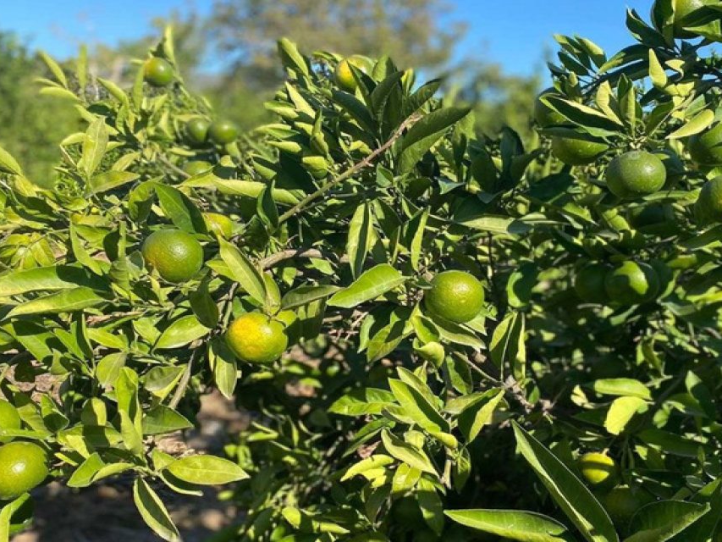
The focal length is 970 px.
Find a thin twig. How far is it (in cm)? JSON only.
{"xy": [350, 169], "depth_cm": 79.3}
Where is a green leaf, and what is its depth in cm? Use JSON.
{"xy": [26, 283], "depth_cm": 75.3}
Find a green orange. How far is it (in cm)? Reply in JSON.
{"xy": [12, 471], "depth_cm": 72.7}
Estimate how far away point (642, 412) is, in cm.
94.1
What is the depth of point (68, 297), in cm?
75.9
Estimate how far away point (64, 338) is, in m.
0.769
